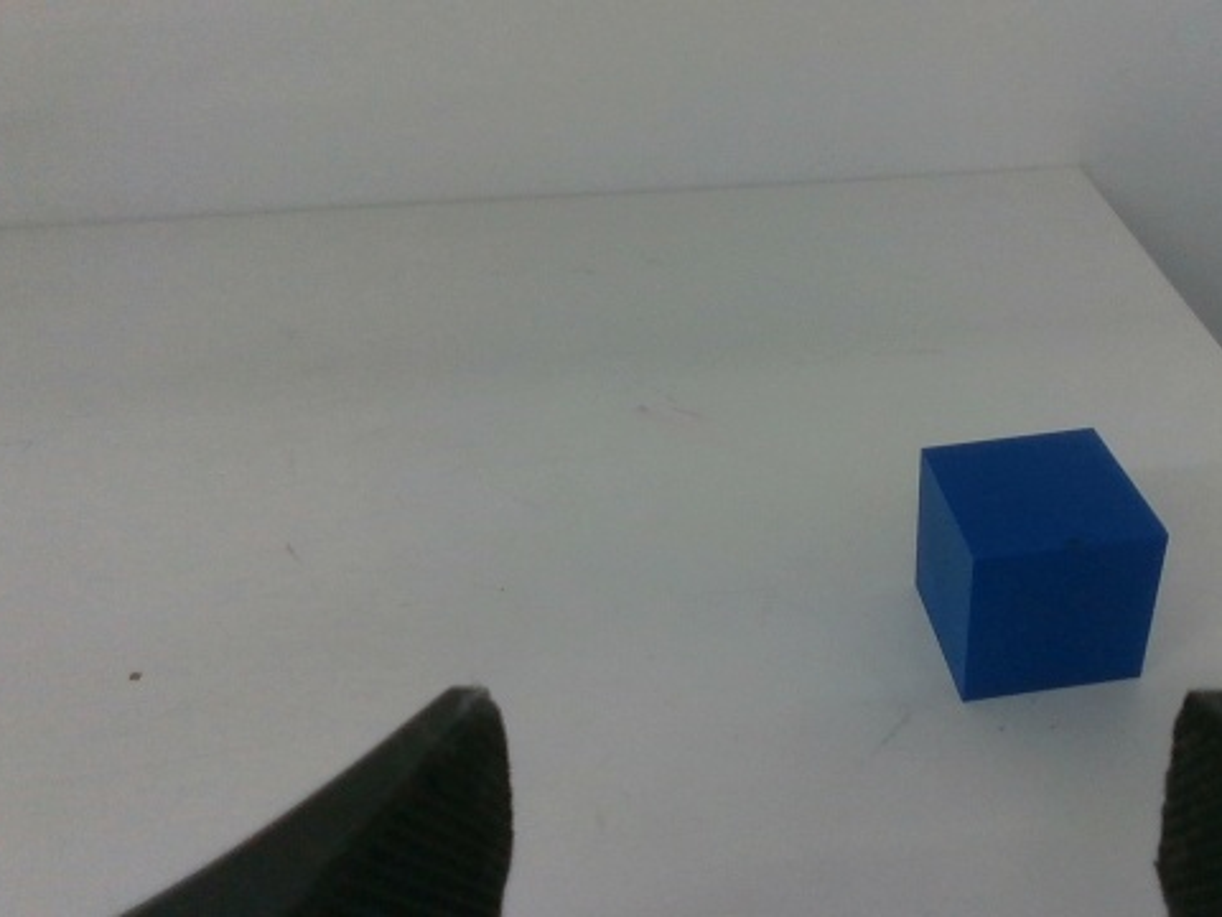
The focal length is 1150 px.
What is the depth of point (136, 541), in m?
0.374
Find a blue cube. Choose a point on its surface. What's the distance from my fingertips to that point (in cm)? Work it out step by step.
Where the fingertips would meet: pixel (843, 763), depth ≈ 11.9 cm
Blue cube: pixel (1042, 536), depth ≈ 28.7 cm
Forward = object depth − fingertip depth = 28.7 − 11.9 = 16.8 cm
Right of the fingertips ≈ 5.9 cm
Down from the fingertips ≈ -1.2 cm
Distance = √(forward² + right² + down²) = √(16.8² + 5.9² + (-1.2)²) = 17.8 cm
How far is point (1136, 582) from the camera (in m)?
0.294
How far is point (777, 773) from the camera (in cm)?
29.2
